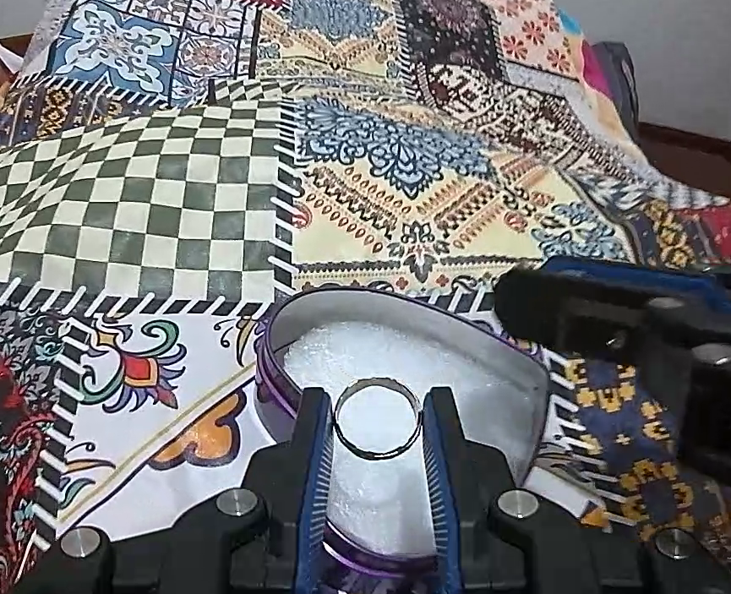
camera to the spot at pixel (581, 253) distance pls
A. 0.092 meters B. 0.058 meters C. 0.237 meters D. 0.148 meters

C. 0.237 meters

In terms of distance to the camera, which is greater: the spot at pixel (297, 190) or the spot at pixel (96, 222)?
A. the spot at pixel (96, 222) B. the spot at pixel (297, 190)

B. the spot at pixel (297, 190)

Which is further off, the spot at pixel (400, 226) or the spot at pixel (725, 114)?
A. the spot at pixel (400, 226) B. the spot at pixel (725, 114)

B. the spot at pixel (725, 114)

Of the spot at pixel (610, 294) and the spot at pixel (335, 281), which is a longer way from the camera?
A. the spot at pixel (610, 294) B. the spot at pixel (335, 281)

B. the spot at pixel (335, 281)

